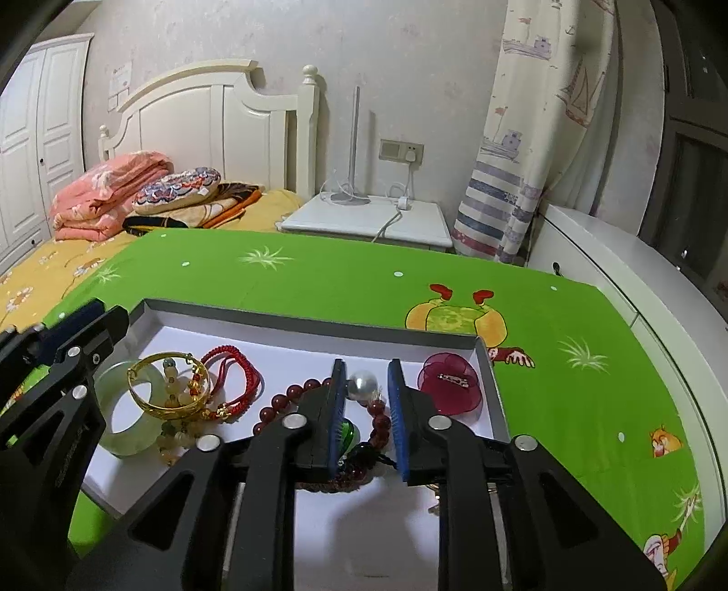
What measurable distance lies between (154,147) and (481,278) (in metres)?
1.630

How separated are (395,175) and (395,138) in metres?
0.153

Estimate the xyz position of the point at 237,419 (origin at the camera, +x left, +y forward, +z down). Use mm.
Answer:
(81, 152, 75)

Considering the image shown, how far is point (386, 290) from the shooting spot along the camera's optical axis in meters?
0.287

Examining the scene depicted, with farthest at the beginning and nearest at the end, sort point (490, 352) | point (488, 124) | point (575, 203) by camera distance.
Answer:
point (488, 124), point (575, 203), point (490, 352)

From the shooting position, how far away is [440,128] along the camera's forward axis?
0.911m

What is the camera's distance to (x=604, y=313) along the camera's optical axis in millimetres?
284

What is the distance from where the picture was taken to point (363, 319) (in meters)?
0.246

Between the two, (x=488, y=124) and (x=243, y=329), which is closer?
(x=243, y=329)

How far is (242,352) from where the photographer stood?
19.7 centimetres

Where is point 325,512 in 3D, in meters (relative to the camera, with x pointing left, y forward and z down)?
(0.021, 0.114, 0.110)

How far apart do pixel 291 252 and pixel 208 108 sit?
1.156m

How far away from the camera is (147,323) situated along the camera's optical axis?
0.196 meters

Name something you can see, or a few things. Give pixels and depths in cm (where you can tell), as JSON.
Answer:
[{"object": "white cabinet", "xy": [614, 255]}, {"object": "grey-rimmed tray", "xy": [296, 323], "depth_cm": 19.6}, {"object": "curtain", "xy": [523, 182], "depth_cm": 54.0}, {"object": "dark red bead bracelet", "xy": [278, 403]}, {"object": "white pearl", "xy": [363, 384], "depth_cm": 17.3}, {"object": "red flower brooch", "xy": [448, 382], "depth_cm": 16.4}]

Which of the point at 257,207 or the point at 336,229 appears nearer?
the point at 336,229

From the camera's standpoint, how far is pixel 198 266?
0.991ft

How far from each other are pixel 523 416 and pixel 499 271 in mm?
221

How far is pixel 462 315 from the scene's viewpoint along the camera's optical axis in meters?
0.260
